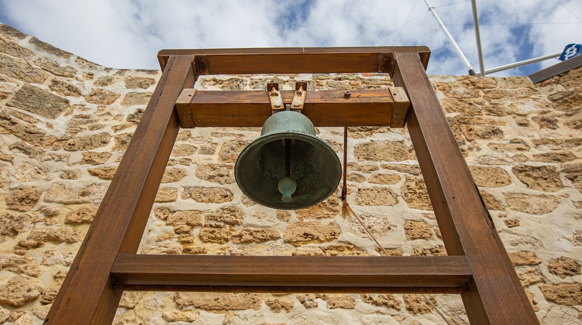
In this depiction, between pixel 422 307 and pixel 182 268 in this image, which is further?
pixel 422 307

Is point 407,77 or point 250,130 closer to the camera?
point 407,77

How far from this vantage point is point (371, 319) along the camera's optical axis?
2.43m

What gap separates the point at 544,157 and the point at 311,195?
2.61m

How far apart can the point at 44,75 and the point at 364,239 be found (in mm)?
3279

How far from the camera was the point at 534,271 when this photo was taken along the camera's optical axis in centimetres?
267

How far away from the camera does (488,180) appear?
3.29 metres

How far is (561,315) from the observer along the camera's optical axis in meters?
2.43

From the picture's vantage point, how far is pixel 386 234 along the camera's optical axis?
2906mm

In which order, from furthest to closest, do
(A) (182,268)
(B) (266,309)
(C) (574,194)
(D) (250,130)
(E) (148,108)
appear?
(D) (250,130) → (C) (574,194) → (B) (266,309) → (E) (148,108) → (A) (182,268)

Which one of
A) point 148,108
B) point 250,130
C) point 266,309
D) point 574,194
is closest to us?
point 148,108

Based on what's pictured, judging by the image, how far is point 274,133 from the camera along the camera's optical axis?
1550mm

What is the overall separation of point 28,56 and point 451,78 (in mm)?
4200

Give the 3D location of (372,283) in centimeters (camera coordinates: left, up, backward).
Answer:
(-26, -38, -130)

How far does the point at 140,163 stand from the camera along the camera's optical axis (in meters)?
1.57

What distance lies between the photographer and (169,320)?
2408 millimetres

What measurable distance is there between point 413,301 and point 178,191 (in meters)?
1.86

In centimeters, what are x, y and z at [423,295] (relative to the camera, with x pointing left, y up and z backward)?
(-81, -81, -252)

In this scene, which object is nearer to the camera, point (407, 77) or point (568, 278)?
point (407, 77)

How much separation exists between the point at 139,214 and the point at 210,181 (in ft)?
5.99

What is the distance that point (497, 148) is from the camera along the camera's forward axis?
140 inches

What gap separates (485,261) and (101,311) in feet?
3.82

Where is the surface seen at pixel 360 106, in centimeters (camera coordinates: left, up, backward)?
(-32, 26, -191)
